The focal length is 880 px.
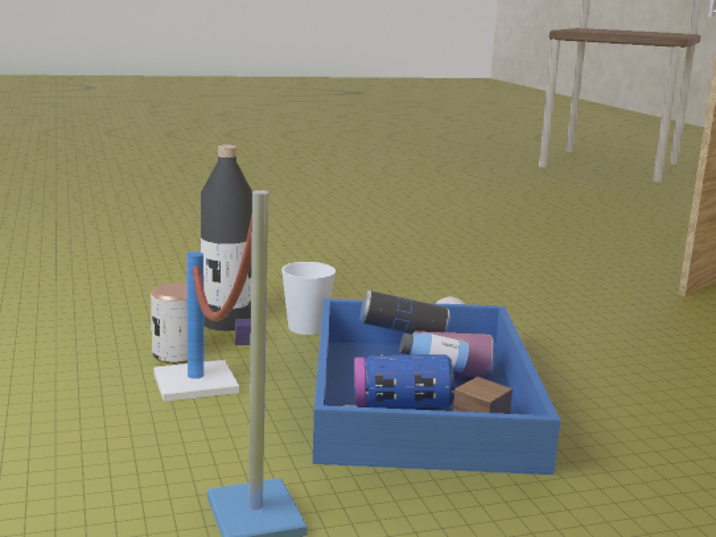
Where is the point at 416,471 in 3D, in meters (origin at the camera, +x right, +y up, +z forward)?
(0.072, -0.250, 1.099)

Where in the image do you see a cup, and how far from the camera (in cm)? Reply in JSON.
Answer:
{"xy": [307, 294], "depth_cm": 147.1}

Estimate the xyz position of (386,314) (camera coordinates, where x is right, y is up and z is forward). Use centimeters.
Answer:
(4.4, -7.0, 136.4)

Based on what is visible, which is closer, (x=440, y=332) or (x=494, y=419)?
(x=494, y=419)

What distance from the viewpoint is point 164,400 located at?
123.6cm

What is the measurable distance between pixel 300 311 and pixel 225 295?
13.0 centimetres

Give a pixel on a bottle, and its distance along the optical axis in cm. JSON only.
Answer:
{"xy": [225, 237], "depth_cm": 145.0}

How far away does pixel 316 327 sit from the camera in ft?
4.93

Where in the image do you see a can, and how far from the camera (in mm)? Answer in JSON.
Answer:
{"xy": [169, 323], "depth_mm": 1340}

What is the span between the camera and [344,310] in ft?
4.77

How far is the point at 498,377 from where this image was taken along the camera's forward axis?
136.9 cm

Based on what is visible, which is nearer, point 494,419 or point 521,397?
point 494,419

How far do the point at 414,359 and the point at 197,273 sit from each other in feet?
1.06

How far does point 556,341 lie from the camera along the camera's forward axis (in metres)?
1.53

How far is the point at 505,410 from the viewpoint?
3.936 ft

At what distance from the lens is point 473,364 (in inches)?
52.40

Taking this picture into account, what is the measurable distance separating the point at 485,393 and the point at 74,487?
533 mm

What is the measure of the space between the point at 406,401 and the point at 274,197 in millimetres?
1336

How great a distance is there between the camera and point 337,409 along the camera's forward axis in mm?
1082
